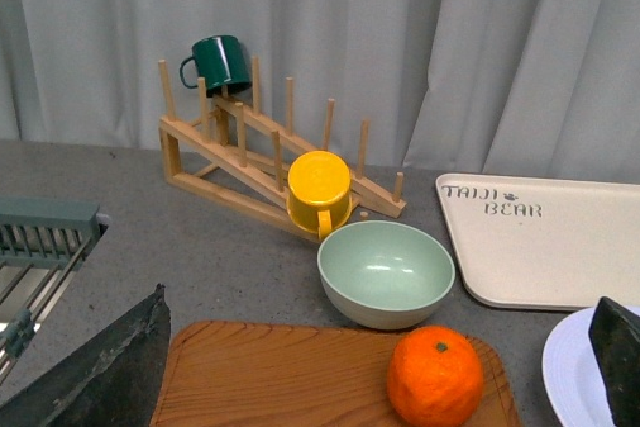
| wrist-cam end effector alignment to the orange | Right by 6.8cm, down by 21.7cm. |
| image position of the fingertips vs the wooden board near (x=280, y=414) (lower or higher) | Higher. |
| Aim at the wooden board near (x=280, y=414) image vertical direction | Down. |
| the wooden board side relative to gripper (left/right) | Left. |
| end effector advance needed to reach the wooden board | 19.5cm. |
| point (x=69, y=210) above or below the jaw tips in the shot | Above. |
